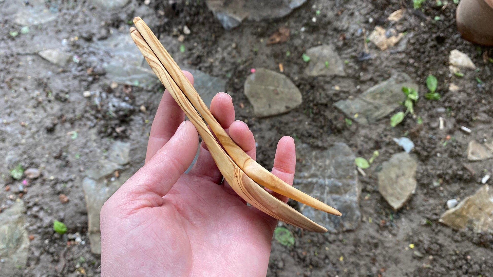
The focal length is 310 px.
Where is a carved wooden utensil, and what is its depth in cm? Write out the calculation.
Location: (222, 159)
Edge pixels: (130, 30), (315, 231)
Size in pixels = sqrt((315 - 130)^2 + (231 - 30)^2) = 273 px
Physical size: about 15.7 cm
Distance = focal length * physical size / size in pixels = 310 * 15.7 / 273 = 17.8 cm
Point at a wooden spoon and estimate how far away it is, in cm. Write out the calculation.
Location: (219, 130)
Edge pixels: (133, 18), (335, 214)
Size in pixels = sqrt((335 - 133)^2 + (214 - 18)^2) = 281 px
Physical size: about 16.3 cm
Distance = focal length * physical size / size in pixels = 310 * 16.3 / 281 = 18.0 cm
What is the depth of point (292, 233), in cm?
24.2
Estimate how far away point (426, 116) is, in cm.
24.9
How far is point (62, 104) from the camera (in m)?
0.26
